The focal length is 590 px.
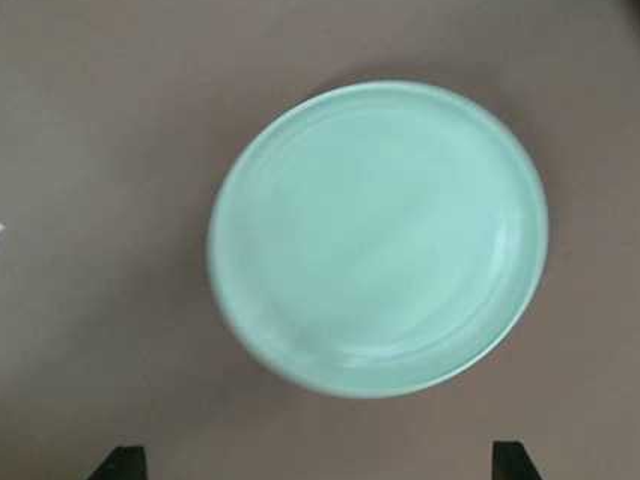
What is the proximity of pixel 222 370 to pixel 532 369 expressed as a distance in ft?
0.718

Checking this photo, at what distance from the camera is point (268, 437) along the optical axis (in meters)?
0.422

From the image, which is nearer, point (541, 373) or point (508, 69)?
point (508, 69)

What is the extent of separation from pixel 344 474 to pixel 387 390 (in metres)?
0.098

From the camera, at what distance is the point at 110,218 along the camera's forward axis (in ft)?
1.183

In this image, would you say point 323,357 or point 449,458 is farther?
point 449,458

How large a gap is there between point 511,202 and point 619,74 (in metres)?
0.100

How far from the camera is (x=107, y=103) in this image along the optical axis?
0.337 m

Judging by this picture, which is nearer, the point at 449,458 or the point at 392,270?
the point at 392,270

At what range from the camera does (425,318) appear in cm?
38.2

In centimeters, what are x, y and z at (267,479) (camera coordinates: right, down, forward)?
(-3.9, 17.7, 43.6)

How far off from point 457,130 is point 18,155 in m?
0.253

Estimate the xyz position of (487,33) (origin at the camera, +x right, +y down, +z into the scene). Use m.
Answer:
(0.096, -0.119, 0.328)

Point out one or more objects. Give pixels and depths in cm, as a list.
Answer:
- mint-green plate (380, 240): 36.3 cm

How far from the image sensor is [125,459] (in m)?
0.143

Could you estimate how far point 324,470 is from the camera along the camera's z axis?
0.435 meters

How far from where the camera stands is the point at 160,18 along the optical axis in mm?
322

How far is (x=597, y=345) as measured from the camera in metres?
0.405
